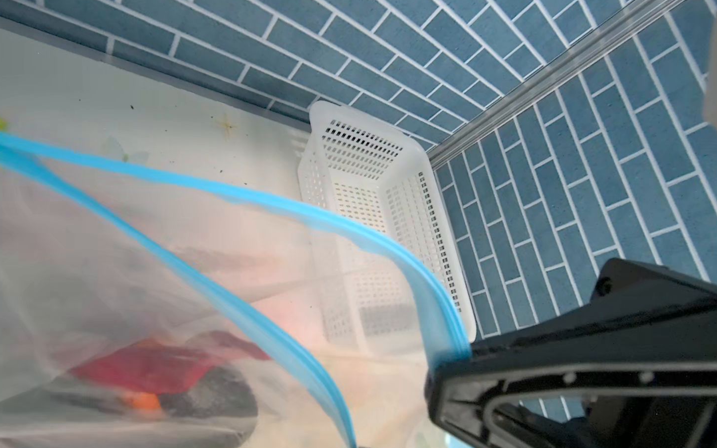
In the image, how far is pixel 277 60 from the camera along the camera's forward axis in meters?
0.512

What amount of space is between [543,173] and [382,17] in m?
0.418

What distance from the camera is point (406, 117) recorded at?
70.6cm

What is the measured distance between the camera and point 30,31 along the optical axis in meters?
0.388

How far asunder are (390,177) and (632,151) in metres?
0.405

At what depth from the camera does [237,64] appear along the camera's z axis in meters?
0.500

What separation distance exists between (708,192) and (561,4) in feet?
1.116

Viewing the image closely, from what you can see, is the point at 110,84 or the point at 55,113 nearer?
the point at 55,113

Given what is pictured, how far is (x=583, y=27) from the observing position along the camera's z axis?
609mm

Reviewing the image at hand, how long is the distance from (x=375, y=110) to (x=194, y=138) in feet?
1.097

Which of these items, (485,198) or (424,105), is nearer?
(424,105)

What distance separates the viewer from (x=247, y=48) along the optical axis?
483 millimetres

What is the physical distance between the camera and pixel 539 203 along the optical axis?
0.679 metres

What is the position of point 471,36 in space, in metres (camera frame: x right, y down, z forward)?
(0.174, -0.266, 0.563)

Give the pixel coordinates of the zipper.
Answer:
(355, 230)

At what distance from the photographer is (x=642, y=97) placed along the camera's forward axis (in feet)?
1.912

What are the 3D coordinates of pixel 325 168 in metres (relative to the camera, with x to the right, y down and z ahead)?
(-0.044, -0.063, 0.445)

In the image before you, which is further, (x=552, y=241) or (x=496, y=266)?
(x=496, y=266)
